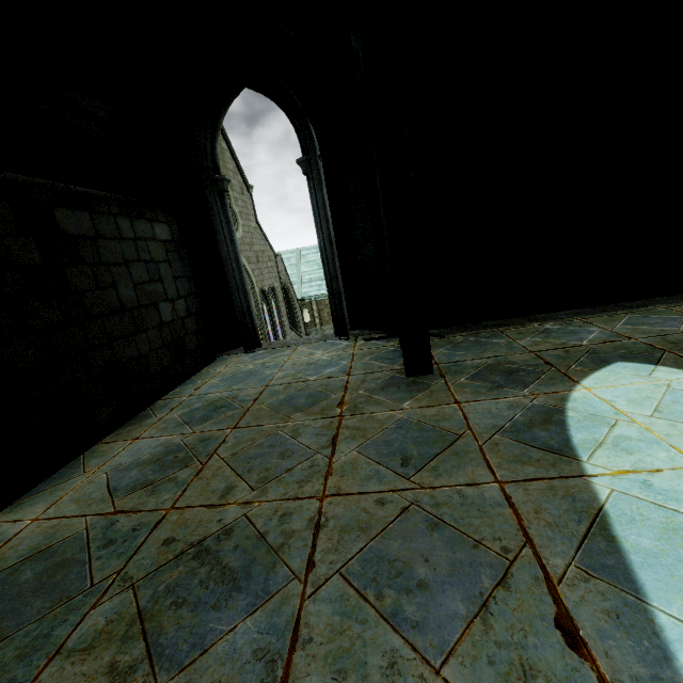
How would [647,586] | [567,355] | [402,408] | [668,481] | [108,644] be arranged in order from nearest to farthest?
[647,586] → [108,644] → [668,481] → [402,408] → [567,355]

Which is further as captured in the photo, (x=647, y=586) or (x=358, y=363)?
(x=358, y=363)

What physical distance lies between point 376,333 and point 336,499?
14.6ft

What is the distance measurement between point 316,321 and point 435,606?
40922mm

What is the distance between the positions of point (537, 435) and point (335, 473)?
1619 millimetres

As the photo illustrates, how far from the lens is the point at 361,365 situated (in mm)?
5078

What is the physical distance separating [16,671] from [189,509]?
1.07 meters

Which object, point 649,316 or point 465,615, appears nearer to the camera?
point 465,615

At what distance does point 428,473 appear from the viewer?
249 cm

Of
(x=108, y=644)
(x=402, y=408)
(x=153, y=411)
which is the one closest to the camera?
(x=108, y=644)

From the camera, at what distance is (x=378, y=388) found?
13.5 ft

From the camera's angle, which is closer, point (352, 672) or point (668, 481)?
point (352, 672)

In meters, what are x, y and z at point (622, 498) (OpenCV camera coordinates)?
(1.63, 0.91, 1.98)

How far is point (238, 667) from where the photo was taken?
148 cm

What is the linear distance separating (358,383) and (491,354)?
184 centimetres

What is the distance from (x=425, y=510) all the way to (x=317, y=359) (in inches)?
151

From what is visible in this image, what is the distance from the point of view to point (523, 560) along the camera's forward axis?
1.73 m

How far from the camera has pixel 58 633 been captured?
5.84 ft

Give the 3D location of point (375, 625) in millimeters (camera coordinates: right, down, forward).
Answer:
(152, 1290, 1549)

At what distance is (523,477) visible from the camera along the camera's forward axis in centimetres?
229

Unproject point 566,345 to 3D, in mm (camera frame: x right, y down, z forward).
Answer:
(2929, 49, 4453)

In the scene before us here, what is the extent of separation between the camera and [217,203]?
6297 millimetres

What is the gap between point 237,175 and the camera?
23250 mm
